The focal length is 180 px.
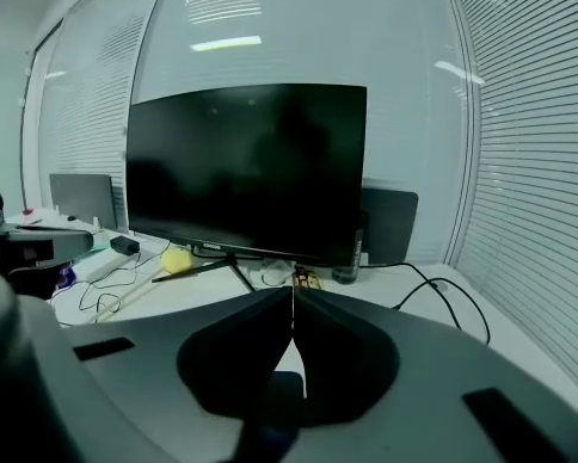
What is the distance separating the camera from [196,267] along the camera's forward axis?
45.8 centimetres

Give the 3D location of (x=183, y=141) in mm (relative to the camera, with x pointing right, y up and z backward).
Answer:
(-235, 190, -331)

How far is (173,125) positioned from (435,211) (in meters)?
0.797

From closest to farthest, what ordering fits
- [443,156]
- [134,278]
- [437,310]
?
[437,310]
[134,278]
[443,156]

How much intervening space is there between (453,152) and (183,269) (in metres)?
0.889

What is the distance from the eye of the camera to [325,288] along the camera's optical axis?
1.471ft

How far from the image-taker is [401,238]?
48.9cm

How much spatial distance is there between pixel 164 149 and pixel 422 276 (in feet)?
2.562

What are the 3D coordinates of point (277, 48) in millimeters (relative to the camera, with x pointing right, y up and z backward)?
(-40, 542, -373)

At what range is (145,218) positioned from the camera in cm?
40.9

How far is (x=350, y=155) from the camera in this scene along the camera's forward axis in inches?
11.52

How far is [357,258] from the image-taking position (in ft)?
1.416

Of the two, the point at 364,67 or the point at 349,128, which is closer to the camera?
the point at 349,128

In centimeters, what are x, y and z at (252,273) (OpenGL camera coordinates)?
(-9.5, -11.2, -47.0)

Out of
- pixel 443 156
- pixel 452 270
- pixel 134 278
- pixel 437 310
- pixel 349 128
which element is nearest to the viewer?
pixel 349 128

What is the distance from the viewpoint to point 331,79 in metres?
0.397

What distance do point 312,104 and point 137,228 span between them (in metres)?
0.539

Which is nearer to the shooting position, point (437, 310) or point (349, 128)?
point (349, 128)

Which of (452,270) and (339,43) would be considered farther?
(452,270)

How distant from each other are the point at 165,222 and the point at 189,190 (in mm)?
116

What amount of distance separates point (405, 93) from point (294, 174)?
0.465m

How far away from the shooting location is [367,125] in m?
0.438

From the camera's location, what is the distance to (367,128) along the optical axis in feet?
1.444
